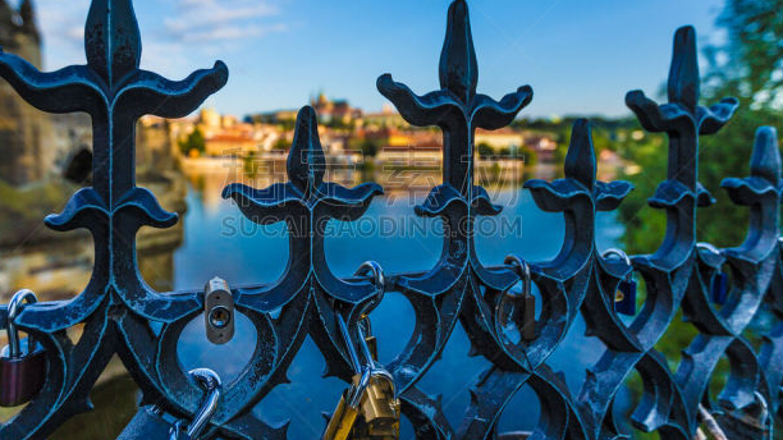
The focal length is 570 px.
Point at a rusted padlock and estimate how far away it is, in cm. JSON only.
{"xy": [19, 360], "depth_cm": 29.1}
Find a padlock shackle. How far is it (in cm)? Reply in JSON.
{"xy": [12, 316], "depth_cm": 28.5}
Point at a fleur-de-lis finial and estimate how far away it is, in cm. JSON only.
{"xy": [111, 23], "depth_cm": 30.0}
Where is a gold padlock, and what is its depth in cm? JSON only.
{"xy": [346, 413], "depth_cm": 31.2}
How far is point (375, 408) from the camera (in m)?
0.305
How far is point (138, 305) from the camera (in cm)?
30.9
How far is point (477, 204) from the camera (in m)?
0.377
